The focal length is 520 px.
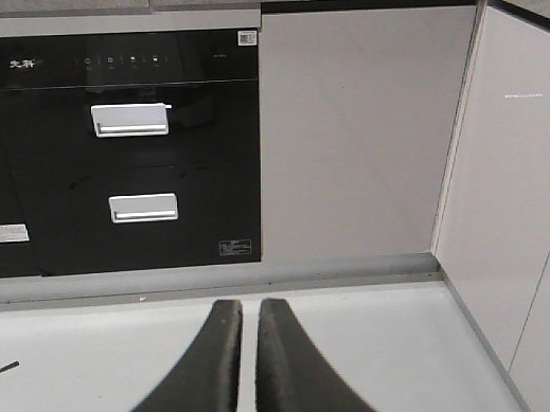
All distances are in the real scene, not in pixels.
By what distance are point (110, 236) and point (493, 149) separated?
914mm

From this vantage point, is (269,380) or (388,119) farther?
(388,119)

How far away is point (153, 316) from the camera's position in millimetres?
1394

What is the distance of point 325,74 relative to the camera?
116.3cm

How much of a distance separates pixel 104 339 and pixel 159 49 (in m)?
0.727

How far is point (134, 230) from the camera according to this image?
1331 mm

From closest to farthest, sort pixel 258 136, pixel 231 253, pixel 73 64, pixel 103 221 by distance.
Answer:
pixel 73 64, pixel 258 136, pixel 103 221, pixel 231 253

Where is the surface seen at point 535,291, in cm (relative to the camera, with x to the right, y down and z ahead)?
(46.9, 15.5, 98.2)

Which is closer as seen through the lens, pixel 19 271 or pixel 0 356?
pixel 0 356

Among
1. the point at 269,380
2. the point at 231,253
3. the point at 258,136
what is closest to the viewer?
the point at 269,380

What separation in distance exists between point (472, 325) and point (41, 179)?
109.2 centimetres

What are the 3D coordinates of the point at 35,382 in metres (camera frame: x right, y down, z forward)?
(-0.551, 0.408, 1.202)

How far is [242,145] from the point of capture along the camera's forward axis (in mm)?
1237

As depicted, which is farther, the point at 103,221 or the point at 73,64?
the point at 103,221

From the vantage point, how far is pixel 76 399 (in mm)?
1162

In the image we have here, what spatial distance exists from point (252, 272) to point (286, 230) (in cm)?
16.7

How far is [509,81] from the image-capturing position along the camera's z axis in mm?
1030

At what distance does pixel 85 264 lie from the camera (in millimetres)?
1372

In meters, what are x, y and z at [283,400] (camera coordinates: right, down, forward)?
(0.001, 0.029, 0.078)

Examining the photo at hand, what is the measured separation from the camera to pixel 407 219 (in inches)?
55.24

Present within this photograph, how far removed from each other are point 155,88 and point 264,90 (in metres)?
0.238

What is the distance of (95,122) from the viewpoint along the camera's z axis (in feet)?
3.819

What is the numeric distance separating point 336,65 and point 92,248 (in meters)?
0.757
